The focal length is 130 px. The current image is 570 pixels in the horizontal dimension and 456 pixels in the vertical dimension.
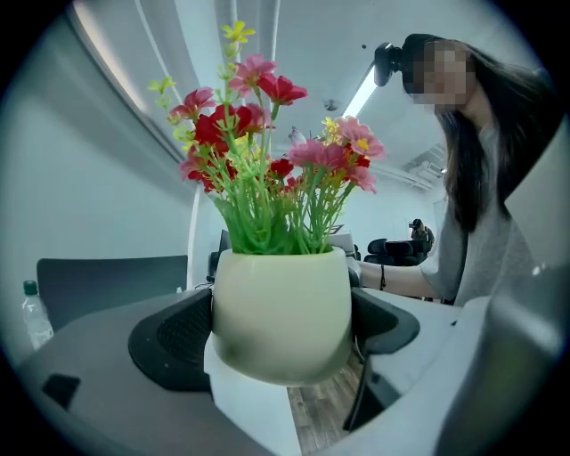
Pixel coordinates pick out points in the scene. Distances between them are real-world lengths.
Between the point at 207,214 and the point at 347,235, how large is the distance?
1.313 meters

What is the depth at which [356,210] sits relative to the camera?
2305mm

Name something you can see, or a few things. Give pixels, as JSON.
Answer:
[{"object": "pot", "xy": [280, 313]}]

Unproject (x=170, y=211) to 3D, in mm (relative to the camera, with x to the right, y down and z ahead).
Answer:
(-877, -117, 843)

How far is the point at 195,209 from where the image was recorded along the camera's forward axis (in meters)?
1.170

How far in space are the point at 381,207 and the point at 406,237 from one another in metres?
0.994

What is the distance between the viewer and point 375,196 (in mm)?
2417

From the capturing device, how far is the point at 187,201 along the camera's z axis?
1063 mm

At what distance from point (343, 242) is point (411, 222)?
144.86 inches

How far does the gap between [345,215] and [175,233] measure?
2374mm

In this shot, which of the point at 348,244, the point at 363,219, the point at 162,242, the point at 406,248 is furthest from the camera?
the point at 363,219

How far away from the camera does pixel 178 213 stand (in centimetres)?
94.5

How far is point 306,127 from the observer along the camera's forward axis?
5.894ft

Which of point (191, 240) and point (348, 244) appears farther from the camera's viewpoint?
point (191, 240)

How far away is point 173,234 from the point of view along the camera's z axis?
885 mm

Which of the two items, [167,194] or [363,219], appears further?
[363,219]

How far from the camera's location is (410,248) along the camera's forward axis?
37.79 inches

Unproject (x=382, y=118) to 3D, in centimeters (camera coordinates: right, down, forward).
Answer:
(155.7, -173.1, 152.0)
